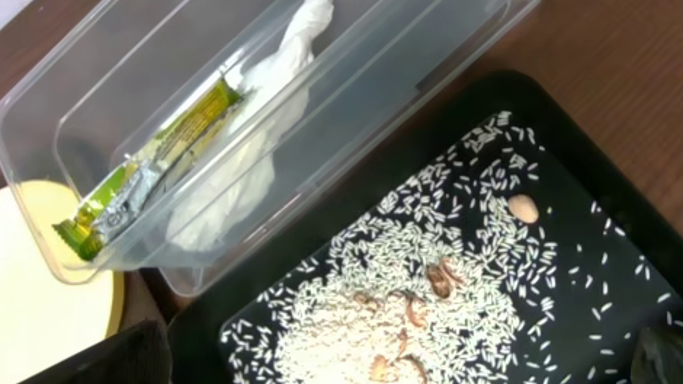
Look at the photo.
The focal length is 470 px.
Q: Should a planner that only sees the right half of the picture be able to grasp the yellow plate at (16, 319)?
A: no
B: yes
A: A
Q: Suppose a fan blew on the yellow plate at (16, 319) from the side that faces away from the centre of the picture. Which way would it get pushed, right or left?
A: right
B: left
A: A
